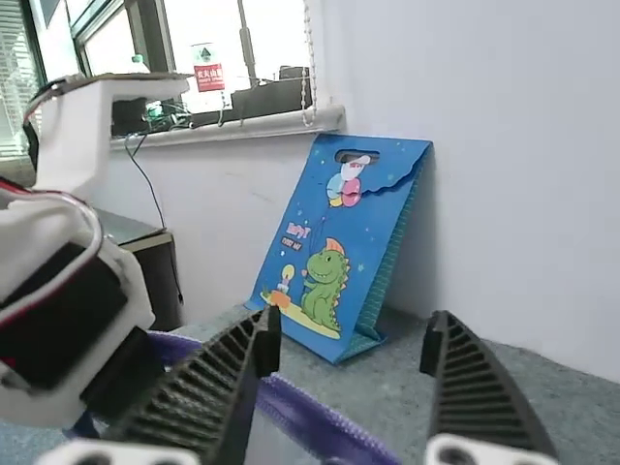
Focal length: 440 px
**Give me the depth of the spot at pixel column 89, row 121.
Options: 14.2 centimeters | 30.8 centimeters**
14.2 centimeters

**Give me the depth of the spot at pixel column 125, row 212.
Options: 83.0 centimeters | 148.3 centimeters**
148.3 centimeters

**Give me the depth of the blue dinosaur gift bag @ column 339, row 252.
Options: 91.1 centimeters | 282.9 centimeters | 160.5 centimeters | 51.7 centimeters**
51.7 centimeters

**Give me the depth of the spot at pixel column 305, row 109.
Options: 94.0 centimeters | 60.1 centimeters**
60.1 centimeters

**Give me the depth of the spot at pixel column 539, row 396.
Options: 18.6 centimeters | 39.1 centimeters | 82.2 centimeters | 8.9 centimeters**
39.1 centimeters

**Give me the depth of the spot at pixel column 184, row 283.
Options: 42.0 centimeters | 71.4 centimeters | 121.6 centimeters | 24.7 centimeters**
121.6 centimeters

**Distance of the spot at pixel column 305, row 109 relative to the spot at pixel column 272, row 66?
Options: 2.9 centimeters | 6.2 centimeters | 13.4 centimeters | 28.9 centimeters**
28.9 centimeters

